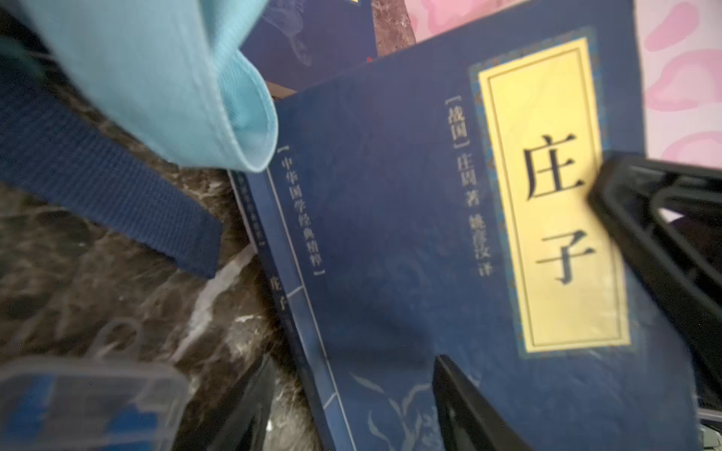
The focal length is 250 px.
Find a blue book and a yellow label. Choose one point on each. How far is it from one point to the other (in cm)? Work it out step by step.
Blue book: pixel (432, 240), depth ≈ 9.2 cm
Yellow label: pixel (537, 91), depth ≈ 7.8 cm
Offset across the image ≈ 5.2 cm
Depth offset = 9.2 - 7.8 = 1.4 cm
Distance = √(offset across the image² + depth offset²) = √(5.2² + 1.4²) = 5.4 cm
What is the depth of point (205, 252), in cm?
9.7
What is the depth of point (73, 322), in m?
0.071
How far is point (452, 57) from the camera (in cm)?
8.0
